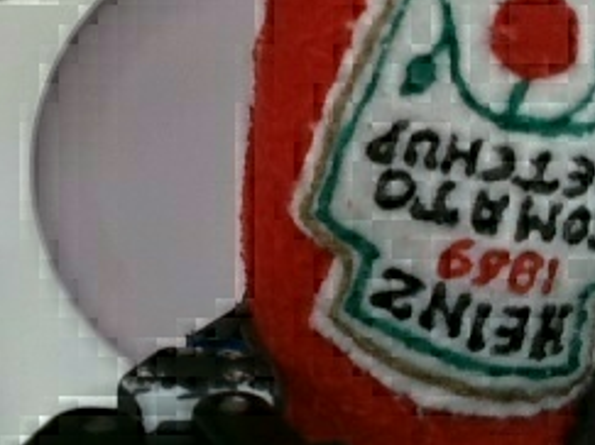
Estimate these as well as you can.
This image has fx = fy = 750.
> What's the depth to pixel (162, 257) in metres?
About 0.401 m
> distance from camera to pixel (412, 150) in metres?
About 0.113 m
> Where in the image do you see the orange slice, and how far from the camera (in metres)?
Not in frame
